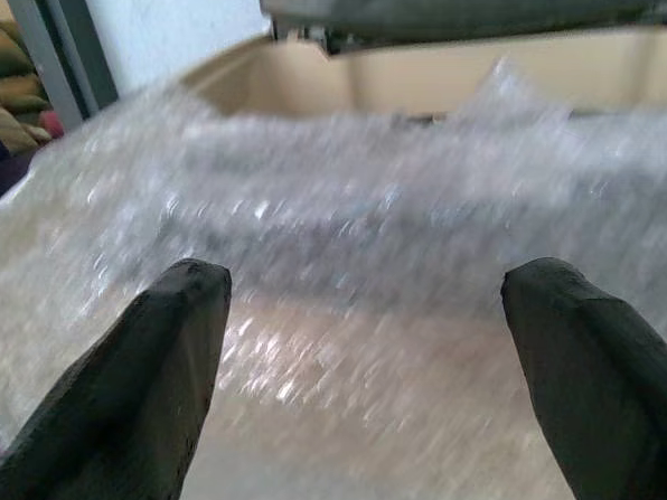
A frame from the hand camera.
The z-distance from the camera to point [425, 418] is 14.6 centimetres.
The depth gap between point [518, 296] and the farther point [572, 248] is 2.3 centimetres.
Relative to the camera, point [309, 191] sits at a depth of 14.2 centimetres.
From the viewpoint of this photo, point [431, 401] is 14.4 centimetres away.
